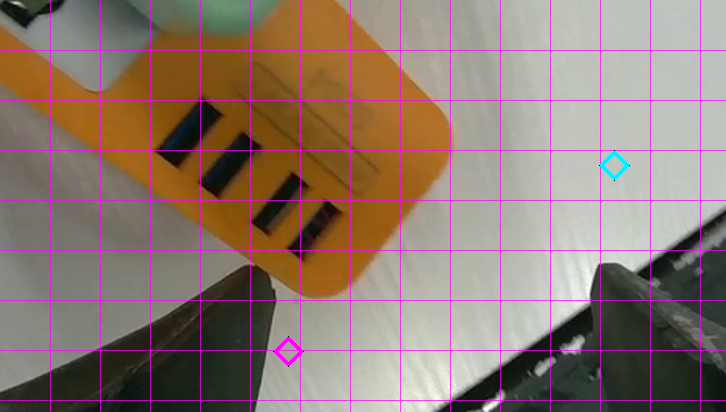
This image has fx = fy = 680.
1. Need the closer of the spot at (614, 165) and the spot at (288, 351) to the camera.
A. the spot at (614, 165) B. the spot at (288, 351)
B
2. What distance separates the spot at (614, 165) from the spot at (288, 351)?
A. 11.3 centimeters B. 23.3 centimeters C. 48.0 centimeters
A
